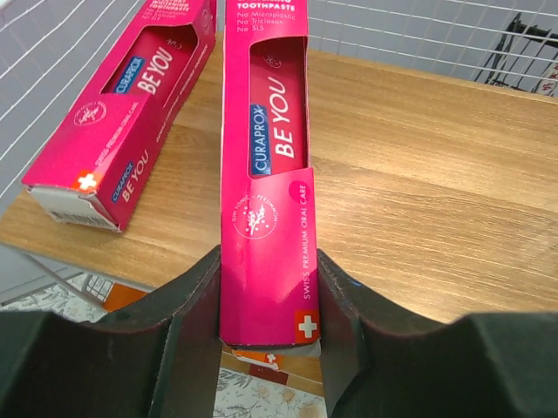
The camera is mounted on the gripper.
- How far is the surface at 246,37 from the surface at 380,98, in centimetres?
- 10.9 cm
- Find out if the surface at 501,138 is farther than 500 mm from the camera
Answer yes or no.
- No
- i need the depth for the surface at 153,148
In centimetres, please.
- 17.9 cm
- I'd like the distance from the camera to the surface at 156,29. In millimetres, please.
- 204 mm
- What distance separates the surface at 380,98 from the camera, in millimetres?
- 217 mm
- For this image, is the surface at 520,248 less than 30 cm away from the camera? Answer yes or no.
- Yes
